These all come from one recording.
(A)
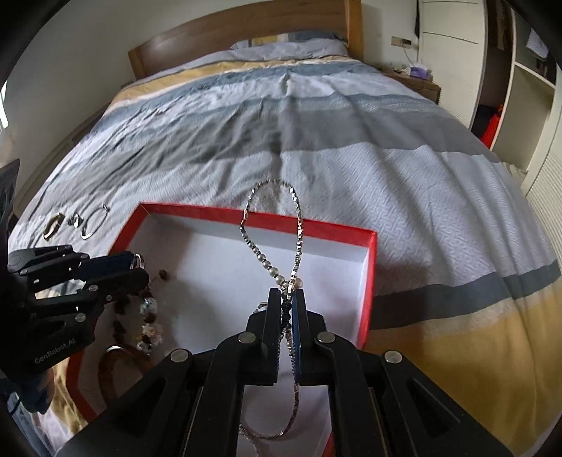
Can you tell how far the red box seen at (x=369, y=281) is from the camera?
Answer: 4 inches
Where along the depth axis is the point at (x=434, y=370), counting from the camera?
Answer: 4 inches
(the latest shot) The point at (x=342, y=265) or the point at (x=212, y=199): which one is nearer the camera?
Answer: the point at (x=342, y=265)
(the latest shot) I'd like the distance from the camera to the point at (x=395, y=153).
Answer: 9 inches
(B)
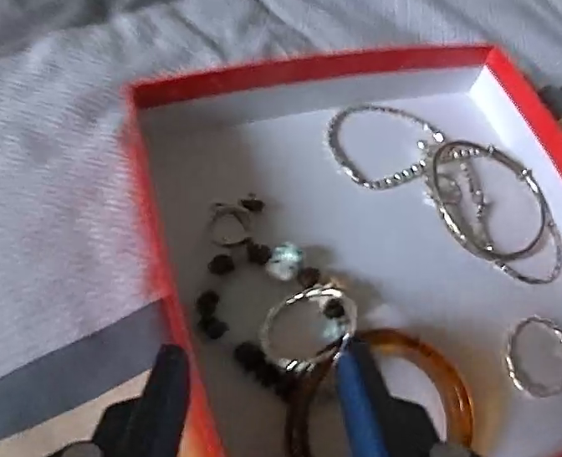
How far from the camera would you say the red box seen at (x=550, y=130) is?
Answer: 9 inches
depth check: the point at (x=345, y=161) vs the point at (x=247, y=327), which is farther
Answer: the point at (x=345, y=161)
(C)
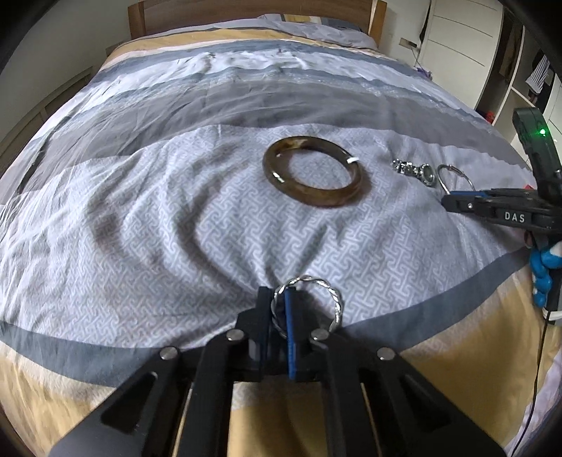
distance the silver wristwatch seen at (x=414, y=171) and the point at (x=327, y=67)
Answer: 15 inches
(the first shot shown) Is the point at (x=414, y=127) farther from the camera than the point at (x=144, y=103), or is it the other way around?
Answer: the point at (x=144, y=103)
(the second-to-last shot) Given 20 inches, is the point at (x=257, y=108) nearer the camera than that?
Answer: yes
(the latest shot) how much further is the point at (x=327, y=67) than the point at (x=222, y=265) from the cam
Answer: 11 inches
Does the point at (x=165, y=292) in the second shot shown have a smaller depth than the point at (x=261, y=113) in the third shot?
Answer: yes
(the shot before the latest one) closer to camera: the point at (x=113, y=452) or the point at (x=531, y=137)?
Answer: the point at (x=113, y=452)
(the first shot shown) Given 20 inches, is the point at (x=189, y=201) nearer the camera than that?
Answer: yes
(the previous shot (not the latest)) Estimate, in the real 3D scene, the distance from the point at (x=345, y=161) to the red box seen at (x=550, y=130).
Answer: 4 inches
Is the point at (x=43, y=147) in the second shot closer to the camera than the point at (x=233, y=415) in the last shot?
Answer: no
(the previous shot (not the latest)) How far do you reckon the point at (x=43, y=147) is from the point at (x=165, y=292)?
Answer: 5 inches
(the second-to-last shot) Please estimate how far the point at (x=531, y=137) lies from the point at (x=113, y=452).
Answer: 10 inches
